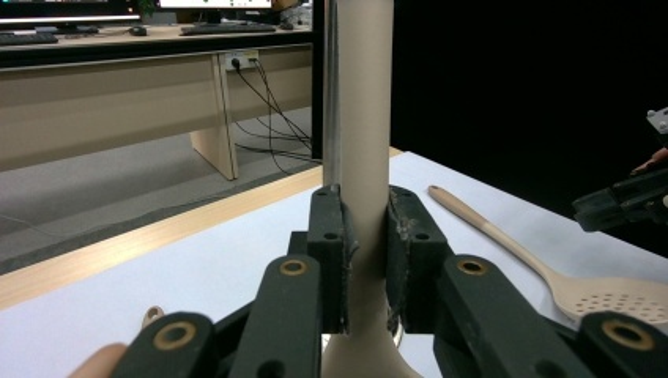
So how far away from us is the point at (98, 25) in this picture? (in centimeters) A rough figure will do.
159 cm
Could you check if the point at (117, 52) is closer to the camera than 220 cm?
Yes
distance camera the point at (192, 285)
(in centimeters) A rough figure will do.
38 cm
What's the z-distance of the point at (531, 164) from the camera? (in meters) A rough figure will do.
1.15 m
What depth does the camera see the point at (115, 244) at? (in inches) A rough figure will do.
18 in
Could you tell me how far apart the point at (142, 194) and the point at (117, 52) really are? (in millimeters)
1053 mm
